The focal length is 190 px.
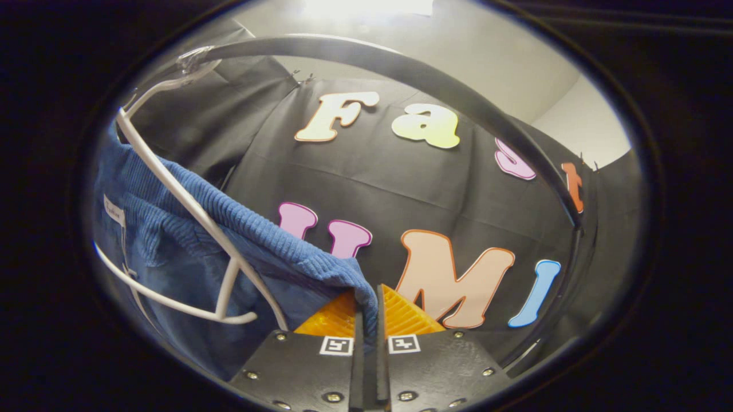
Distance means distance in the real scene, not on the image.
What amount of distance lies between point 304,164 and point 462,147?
525 mm

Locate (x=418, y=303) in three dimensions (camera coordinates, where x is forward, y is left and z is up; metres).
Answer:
(0.387, -0.125, -0.261)

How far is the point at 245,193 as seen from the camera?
0.537 meters

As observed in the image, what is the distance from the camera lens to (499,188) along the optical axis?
1.500 feet

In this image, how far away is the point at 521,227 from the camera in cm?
40.8

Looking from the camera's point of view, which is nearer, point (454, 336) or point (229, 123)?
point (454, 336)

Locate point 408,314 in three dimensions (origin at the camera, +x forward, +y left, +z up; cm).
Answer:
(9.2, -2.4, -7.1)

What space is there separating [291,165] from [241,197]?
227mm

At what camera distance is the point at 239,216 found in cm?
10.3

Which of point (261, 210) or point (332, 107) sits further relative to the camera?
point (332, 107)

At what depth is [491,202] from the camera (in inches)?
17.55

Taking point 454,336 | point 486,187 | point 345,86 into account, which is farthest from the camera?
point 345,86

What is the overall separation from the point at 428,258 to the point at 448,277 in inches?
3.21

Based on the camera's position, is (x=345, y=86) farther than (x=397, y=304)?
Yes

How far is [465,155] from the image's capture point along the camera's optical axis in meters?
0.504

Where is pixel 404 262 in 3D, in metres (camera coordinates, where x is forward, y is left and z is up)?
(0.415, -0.086, -0.142)

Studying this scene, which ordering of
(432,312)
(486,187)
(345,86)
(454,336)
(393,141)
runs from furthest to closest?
(345,86) > (393,141) > (486,187) > (432,312) > (454,336)

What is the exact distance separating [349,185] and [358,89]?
0.617 metres

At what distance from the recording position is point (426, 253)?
0.404 meters

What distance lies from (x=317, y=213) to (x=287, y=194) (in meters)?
0.130

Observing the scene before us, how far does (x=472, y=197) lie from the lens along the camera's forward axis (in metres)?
0.458

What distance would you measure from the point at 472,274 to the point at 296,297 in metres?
0.433

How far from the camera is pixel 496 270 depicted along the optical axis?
38.2 centimetres
